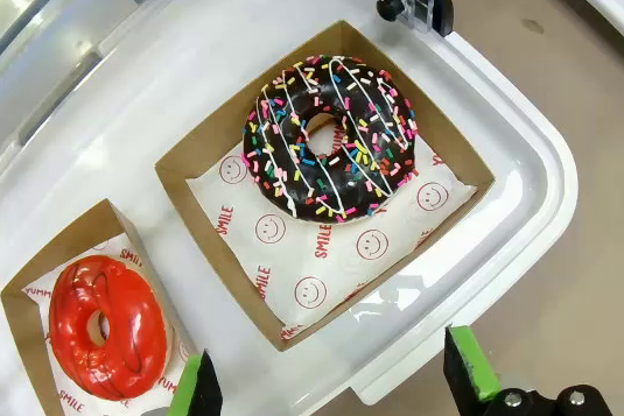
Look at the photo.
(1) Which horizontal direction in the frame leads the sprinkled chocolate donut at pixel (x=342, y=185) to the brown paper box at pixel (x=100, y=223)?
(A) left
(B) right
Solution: (A)
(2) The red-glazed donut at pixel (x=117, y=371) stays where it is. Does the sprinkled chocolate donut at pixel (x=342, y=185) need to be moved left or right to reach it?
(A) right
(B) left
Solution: (B)
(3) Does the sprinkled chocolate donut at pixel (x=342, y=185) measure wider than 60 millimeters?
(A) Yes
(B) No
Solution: (A)
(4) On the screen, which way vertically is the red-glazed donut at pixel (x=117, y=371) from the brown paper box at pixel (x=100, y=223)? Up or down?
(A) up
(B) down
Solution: (B)
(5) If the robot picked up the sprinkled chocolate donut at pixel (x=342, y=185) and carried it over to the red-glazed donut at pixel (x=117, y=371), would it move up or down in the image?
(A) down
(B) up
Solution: (A)
